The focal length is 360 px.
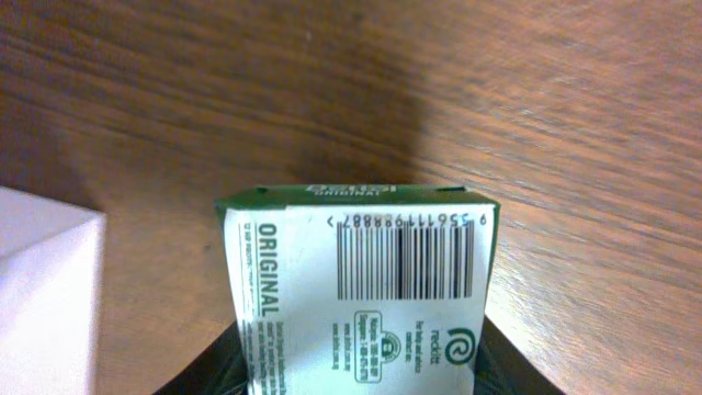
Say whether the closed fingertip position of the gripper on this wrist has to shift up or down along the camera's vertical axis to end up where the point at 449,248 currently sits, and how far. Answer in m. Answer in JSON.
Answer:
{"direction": "up", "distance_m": 0.025}

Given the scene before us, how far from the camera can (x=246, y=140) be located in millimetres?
106

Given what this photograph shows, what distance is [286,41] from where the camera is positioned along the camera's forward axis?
3.88 inches

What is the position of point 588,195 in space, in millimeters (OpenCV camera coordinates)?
(74, 0, 108)

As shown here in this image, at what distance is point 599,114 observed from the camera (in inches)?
3.99

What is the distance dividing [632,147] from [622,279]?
0.043m

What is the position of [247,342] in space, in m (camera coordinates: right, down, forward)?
(-0.020, 0.029, 0.069)

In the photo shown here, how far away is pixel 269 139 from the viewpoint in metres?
0.106

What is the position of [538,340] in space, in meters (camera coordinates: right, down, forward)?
(0.066, 0.050, 0.122)

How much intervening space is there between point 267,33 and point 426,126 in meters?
0.052

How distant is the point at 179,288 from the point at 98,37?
0.080 meters

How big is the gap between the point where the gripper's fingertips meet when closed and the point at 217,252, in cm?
5.1

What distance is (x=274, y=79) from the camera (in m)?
0.101

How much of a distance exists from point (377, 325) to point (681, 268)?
0.111m

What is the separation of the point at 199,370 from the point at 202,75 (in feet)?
0.256

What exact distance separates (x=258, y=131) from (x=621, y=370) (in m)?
0.149

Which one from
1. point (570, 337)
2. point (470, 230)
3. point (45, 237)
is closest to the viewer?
point (470, 230)

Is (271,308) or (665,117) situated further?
(665,117)

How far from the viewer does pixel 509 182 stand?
108 mm

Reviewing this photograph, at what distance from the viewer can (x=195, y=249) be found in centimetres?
11.7

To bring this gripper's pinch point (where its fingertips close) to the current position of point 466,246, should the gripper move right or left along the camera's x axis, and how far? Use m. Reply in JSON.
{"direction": "right", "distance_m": 0.022}

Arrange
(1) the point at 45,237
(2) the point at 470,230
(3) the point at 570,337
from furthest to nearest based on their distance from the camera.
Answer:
(3) the point at 570,337
(1) the point at 45,237
(2) the point at 470,230

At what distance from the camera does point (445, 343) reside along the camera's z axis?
0.226 ft

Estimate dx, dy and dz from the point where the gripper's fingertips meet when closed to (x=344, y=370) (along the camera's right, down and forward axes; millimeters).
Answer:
(0, -1, -25)

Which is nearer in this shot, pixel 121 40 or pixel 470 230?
pixel 470 230

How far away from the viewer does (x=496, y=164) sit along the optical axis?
0.348 ft

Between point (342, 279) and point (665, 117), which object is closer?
point (342, 279)
